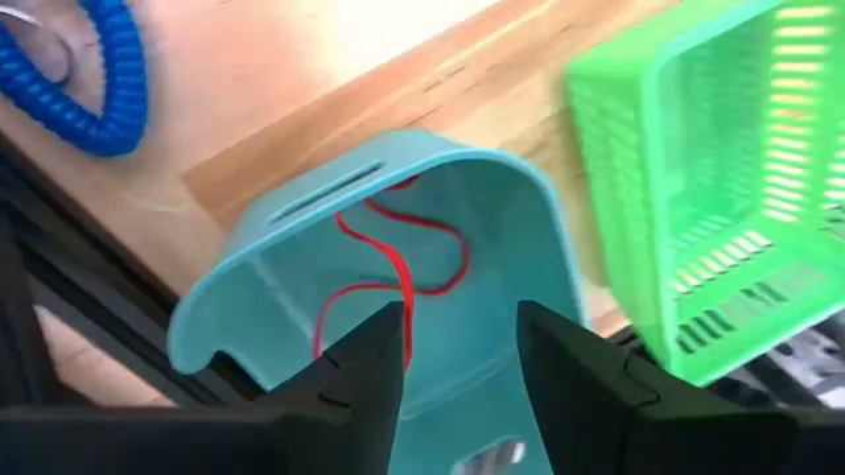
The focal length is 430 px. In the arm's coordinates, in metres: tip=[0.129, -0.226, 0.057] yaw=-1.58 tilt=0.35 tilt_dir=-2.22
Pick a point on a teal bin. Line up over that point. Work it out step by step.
Teal bin: pixel (528, 238)
Spot straight below the gripper: (404, 204)
Gap right in the image ~ 0.032 m
Gap up in the image ~ 0.001 m
Image right, in the arm's axes = (cos(yaw), sin(yaw)) = (cos(-1.58), sin(-1.58)) = (-0.009, -1.000)
Image up, in the arm's axes = (-sin(yaw), cos(yaw)) = (1.000, -0.009)
Move = gap right * image right + gap up * image up = 0.032 * (-0.009, -1.000) + 0.001 * (1.000, -0.009) = (0.001, -0.032) m
New position = tip + move = (0.129, -0.226) + (0.001, -0.032) = (0.130, -0.258) m
Distance to move = sqrt(0.001**2 + (-0.032)**2) = 0.032 m
Lined up already (within 0.02 m)? 0.032 >= 0.02, so no
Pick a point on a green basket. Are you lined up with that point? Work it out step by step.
Green basket: pixel (713, 173)
Spot straight below the gripper: (404, 204)
Gap right in the image ~ 0.156 m
Gap up in the image ~ -0.008 m (measured parallel to the ground, though from here the point appears above the landing spot)
Image right, in the arm's axes = (cos(yaw), sin(yaw)) = (cos(-1.58), sin(-1.58)) = (-0.009, -1.000)
Image up, in the arm's axes = (-sin(yaw), cos(yaw)) = (1.000, -0.009)
Move = gap right * image right + gap up * image up = 0.156 * (-0.009, -1.000) + (-0.008) * (1.000, -0.009) = (-0.009, -0.156) m
New position = tip + move = (0.129, -0.226) + (-0.009, -0.156) = (0.120, -0.382) m
Distance to move = sqrt((-0.009)**2 + (-0.156)**2) = 0.156 m
Lined up (within 0.02 m)? 0.156 >= 0.02, so no
